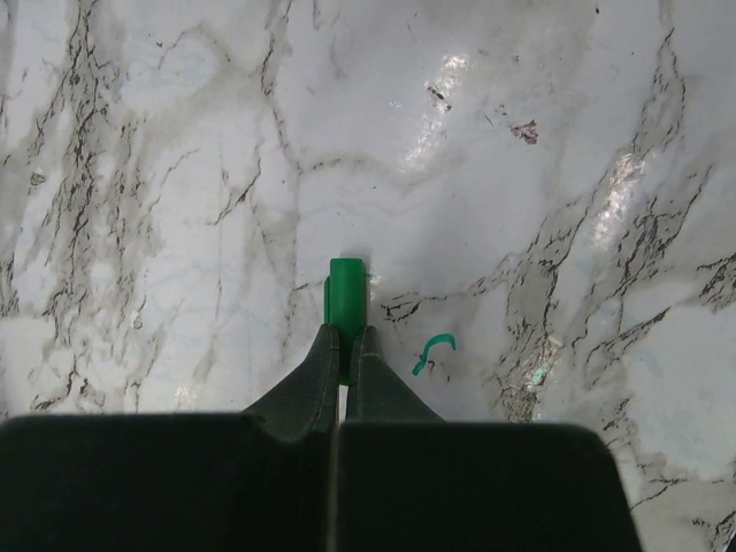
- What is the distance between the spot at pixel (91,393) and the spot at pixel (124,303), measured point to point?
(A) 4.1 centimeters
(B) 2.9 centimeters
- A
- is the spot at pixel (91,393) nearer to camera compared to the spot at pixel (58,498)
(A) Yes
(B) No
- B
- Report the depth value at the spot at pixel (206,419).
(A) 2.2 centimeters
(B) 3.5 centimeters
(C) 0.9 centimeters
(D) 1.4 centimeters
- B
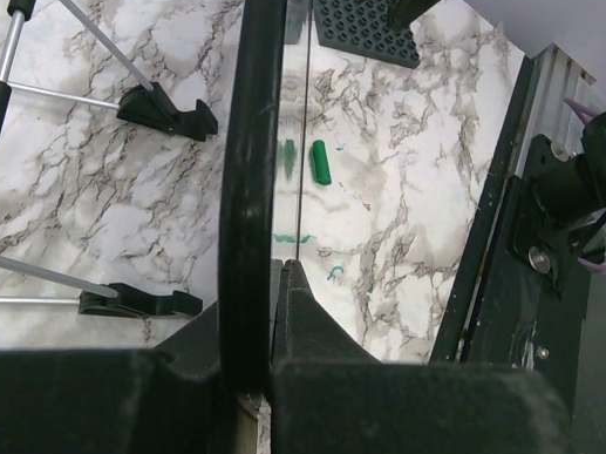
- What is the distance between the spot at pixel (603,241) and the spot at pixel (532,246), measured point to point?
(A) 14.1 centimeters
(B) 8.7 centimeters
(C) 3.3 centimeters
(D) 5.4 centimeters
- A
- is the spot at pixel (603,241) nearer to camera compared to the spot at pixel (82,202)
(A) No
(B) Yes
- A
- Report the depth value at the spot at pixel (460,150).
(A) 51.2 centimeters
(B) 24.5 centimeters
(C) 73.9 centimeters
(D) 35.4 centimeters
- A
